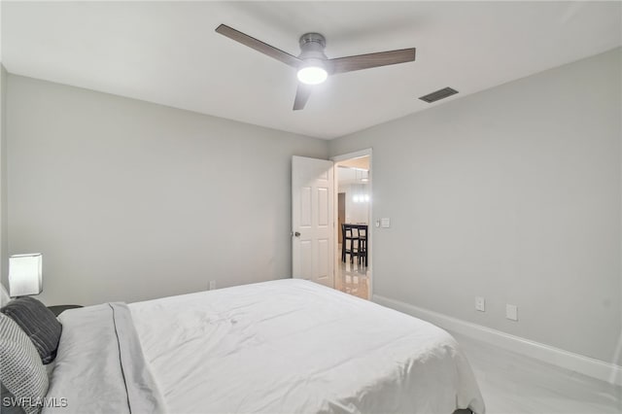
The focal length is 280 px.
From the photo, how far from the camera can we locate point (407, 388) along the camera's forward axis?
1165 mm

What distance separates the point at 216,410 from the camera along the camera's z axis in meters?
0.92

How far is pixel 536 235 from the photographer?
8.09 feet

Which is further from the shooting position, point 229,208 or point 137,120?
point 229,208

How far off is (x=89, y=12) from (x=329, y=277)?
3.94 m

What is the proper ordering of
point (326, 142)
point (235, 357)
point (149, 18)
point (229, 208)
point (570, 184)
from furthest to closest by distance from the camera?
1. point (326, 142)
2. point (229, 208)
3. point (570, 184)
4. point (149, 18)
5. point (235, 357)

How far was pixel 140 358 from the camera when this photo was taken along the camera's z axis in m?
1.21

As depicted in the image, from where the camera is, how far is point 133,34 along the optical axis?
192cm

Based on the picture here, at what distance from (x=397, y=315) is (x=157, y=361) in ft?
4.25

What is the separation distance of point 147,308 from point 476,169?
3.13m

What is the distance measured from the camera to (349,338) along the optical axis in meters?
1.42

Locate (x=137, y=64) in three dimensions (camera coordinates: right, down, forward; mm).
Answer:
(-1407, -1154, 2307)

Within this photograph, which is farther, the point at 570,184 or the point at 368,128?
the point at 368,128

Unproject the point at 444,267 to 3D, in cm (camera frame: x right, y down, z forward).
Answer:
(147, 67, 313)

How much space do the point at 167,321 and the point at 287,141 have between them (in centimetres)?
303

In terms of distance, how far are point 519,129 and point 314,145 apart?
8.86 ft

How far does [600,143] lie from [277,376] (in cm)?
280

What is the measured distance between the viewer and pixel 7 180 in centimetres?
242

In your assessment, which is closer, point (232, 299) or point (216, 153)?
point (232, 299)

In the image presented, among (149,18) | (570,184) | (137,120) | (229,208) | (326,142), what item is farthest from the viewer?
(326,142)

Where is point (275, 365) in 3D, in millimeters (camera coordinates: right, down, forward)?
(-147, 658, 1178)

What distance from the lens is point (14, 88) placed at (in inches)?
96.5

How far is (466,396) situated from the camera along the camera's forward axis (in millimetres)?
1363
